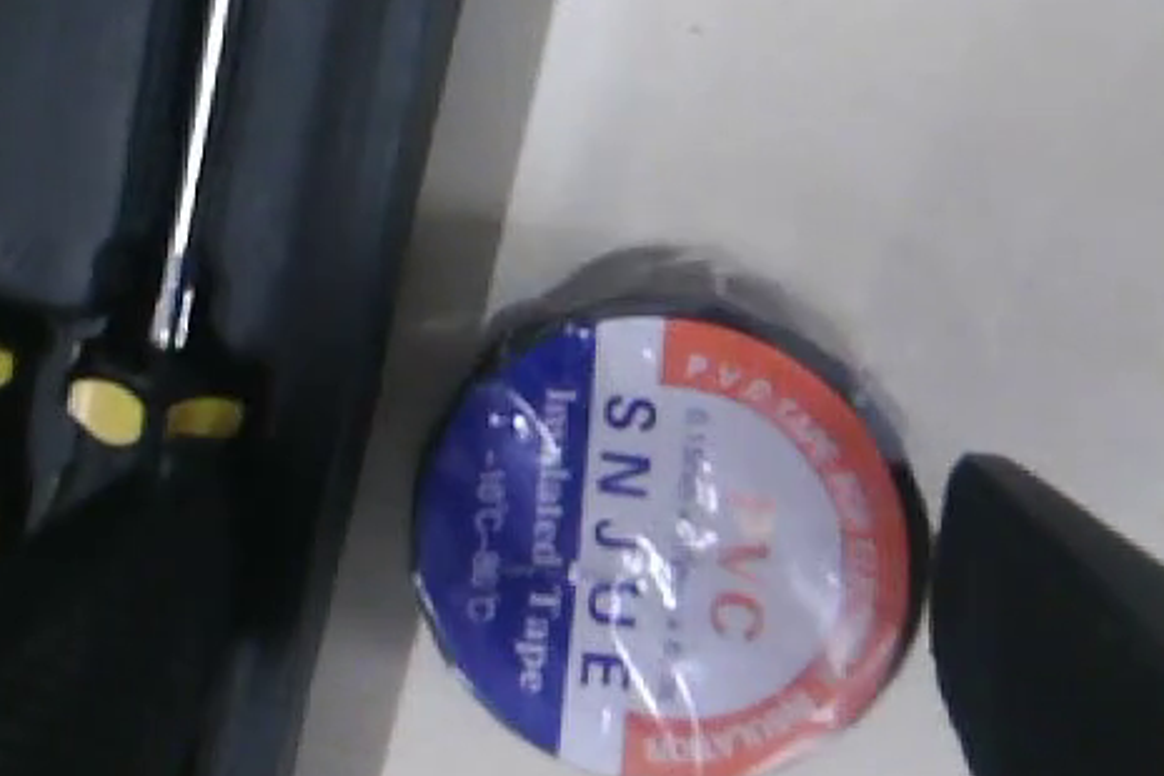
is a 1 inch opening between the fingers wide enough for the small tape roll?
no
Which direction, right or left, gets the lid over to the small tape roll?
right
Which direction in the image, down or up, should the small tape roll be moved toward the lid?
up
